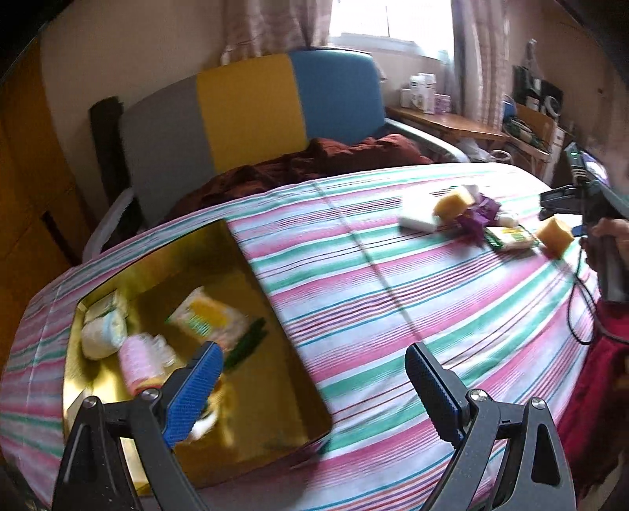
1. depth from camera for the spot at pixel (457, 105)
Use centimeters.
105.1 cm
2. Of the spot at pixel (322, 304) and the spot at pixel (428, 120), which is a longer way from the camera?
The spot at pixel (428, 120)
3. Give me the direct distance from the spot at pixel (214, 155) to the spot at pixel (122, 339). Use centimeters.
79.2 cm
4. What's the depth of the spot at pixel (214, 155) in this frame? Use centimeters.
79.0 cm
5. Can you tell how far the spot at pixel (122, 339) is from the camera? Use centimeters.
22.7 cm
